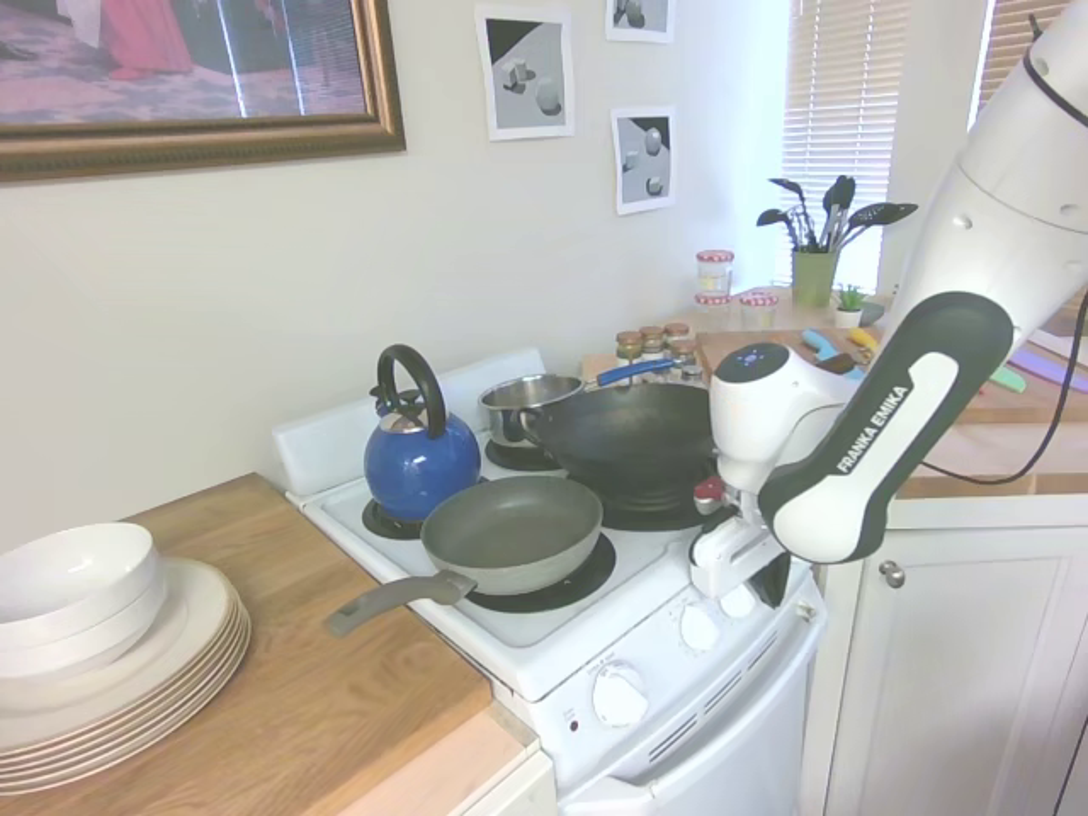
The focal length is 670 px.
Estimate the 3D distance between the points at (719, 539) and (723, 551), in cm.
1.2
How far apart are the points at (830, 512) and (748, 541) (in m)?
0.20
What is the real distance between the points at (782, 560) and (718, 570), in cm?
11.5
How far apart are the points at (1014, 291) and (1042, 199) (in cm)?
5.4
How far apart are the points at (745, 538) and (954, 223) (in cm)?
37.0
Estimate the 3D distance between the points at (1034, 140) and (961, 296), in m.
0.09
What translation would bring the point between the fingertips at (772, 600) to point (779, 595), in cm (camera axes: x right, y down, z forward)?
0.2, -1.1, -1.9
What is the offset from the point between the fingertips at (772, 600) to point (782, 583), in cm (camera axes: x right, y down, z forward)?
0.3, -2.7, -2.5
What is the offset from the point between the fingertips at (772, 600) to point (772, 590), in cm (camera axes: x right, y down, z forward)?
-1.1, -2.1, -3.1
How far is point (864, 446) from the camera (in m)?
0.47
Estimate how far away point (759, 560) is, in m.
0.71
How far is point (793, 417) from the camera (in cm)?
60.1
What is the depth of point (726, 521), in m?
0.68
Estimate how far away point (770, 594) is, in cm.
76.8
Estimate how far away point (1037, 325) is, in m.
0.41
